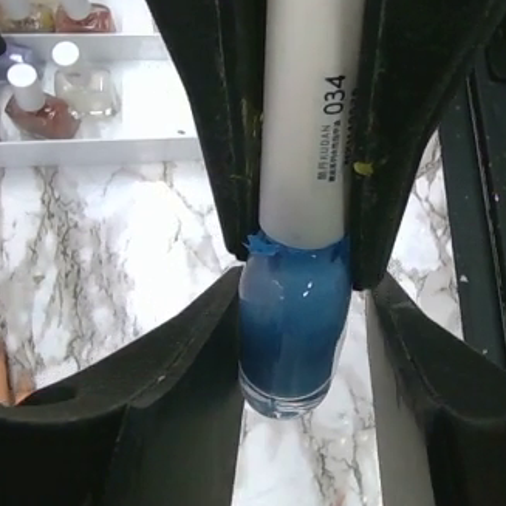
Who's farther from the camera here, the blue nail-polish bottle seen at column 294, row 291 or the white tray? white tray
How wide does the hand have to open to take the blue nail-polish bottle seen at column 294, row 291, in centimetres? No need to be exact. 2
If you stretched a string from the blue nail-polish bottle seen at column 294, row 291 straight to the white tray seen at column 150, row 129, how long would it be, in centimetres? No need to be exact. 34
